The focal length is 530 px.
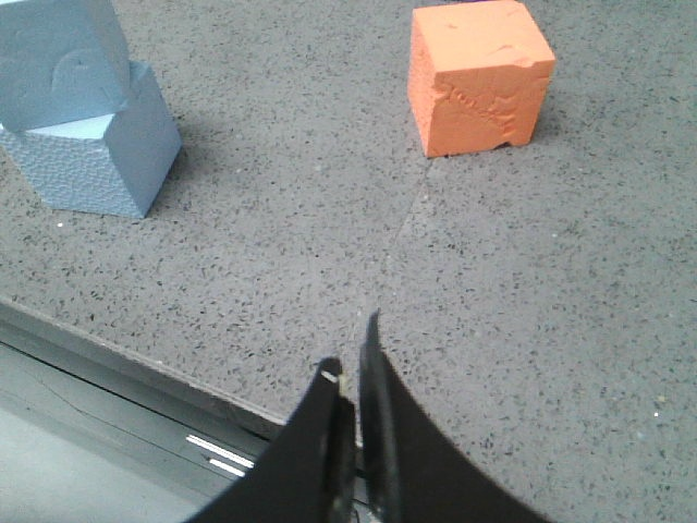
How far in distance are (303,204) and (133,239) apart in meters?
0.09

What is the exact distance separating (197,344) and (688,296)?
23.5 cm

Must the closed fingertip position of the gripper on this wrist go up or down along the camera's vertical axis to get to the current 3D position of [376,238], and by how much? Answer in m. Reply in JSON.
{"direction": "up", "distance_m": 0.038}

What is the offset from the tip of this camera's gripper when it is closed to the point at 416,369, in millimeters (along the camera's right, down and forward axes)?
(29, 23, 125)

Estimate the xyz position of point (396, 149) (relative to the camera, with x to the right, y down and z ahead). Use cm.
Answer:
(3.1, -6.0, 32.5)

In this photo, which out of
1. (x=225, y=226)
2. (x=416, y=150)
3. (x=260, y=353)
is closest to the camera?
(x=260, y=353)

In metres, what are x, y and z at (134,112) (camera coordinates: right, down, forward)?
(-0.109, -0.070, 0.280)

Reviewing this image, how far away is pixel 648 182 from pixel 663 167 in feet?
0.05

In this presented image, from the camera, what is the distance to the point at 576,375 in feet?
0.78

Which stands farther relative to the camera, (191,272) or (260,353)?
(191,272)

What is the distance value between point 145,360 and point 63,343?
0.192 feet

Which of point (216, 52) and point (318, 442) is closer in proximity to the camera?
point (318, 442)

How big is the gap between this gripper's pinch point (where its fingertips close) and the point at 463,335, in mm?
145

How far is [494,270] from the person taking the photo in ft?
0.89

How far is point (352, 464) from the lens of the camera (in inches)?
3.56

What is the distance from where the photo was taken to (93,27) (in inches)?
9.20

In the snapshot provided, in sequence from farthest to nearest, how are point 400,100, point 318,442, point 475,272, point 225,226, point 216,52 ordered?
point 216,52 → point 400,100 → point 225,226 → point 475,272 → point 318,442

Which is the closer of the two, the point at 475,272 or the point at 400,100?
the point at 475,272

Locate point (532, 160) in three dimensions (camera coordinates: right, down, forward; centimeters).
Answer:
(10.9, -5.1, 31.5)

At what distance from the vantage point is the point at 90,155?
265 millimetres

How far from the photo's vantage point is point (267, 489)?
6.8 cm

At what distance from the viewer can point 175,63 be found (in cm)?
38.7

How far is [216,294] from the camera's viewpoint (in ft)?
0.89

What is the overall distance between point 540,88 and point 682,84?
13.0 cm

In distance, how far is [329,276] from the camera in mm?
274

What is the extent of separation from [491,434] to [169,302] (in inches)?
6.44

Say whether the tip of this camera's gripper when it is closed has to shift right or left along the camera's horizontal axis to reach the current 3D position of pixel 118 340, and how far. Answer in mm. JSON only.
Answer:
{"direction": "left", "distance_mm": 112}
